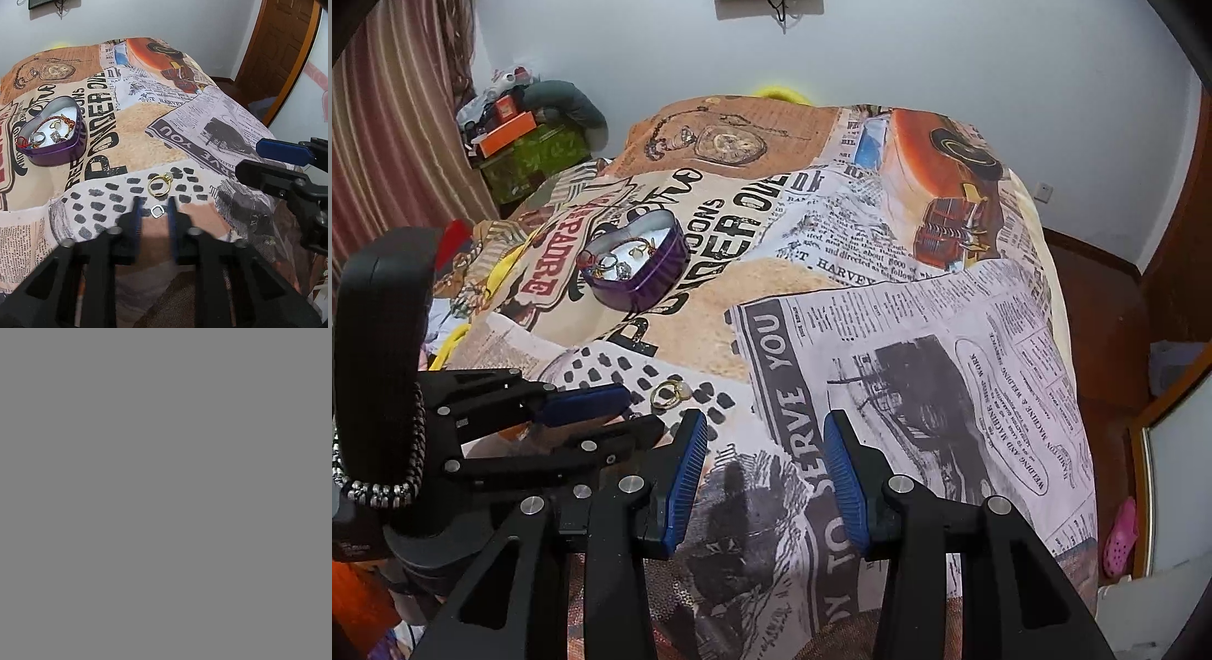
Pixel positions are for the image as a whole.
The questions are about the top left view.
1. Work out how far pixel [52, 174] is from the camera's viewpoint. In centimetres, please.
The camera is 15.1 centimetres from pixel [52, 174].
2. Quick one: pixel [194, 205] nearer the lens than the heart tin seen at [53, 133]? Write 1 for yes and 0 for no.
1
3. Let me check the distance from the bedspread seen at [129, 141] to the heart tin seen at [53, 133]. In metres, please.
About 0.102 metres.
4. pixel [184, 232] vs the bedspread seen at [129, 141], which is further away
Looks like the bedspread seen at [129, 141].
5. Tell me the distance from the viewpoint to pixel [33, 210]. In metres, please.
About 0.119 metres from the camera.
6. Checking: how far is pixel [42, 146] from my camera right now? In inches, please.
The camera is 5.7 inches from pixel [42, 146].
